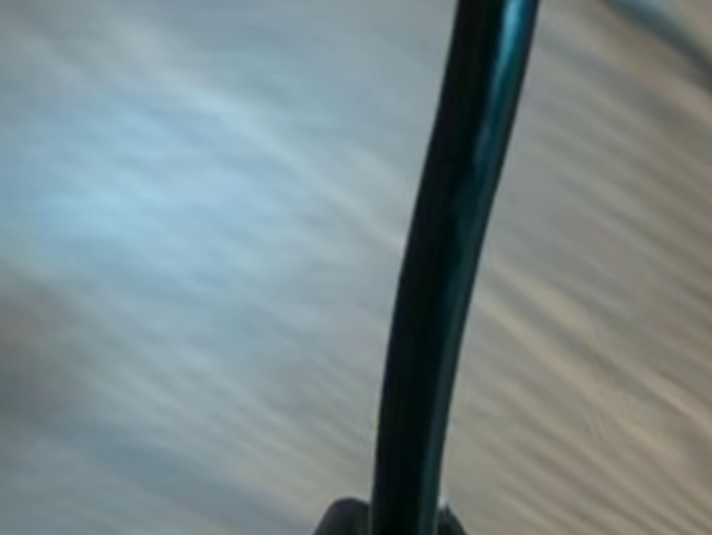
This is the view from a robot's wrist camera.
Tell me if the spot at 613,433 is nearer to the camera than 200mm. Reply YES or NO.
NO
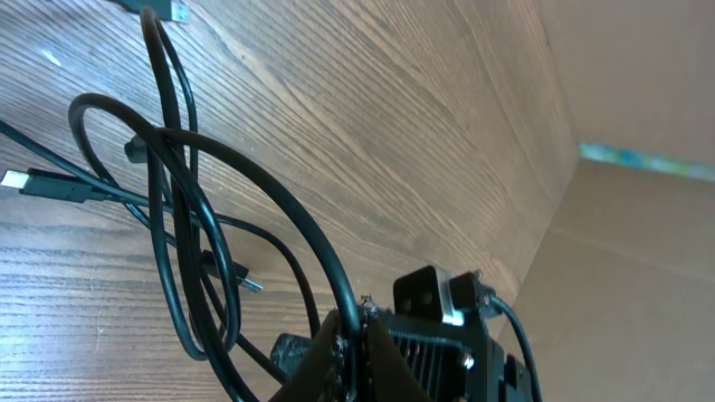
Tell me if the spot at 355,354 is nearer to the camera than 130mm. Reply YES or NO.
YES
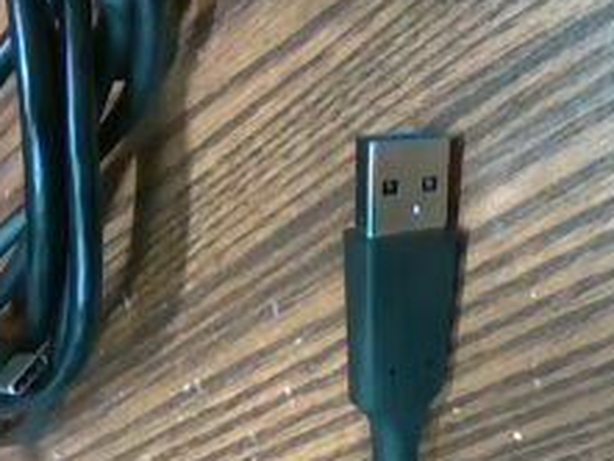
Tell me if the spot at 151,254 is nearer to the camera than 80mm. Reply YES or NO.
NO
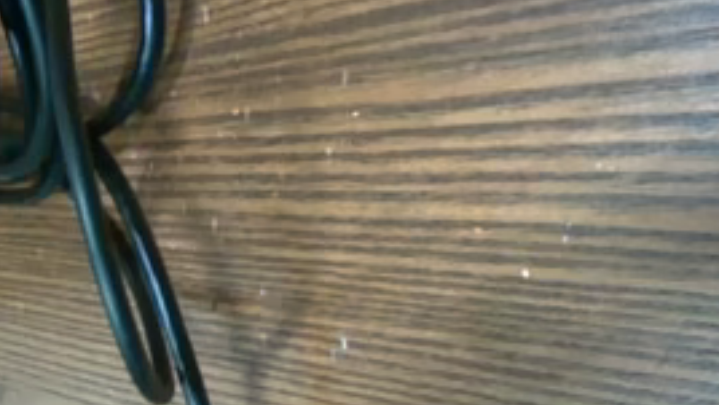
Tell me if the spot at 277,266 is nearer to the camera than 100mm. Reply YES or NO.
NO
